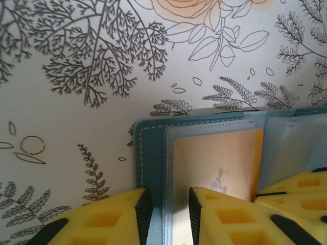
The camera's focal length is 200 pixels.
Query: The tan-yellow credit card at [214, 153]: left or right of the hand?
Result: Right, that's it.
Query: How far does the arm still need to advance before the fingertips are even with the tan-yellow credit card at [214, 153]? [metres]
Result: 0.013 m in the pointing direction.
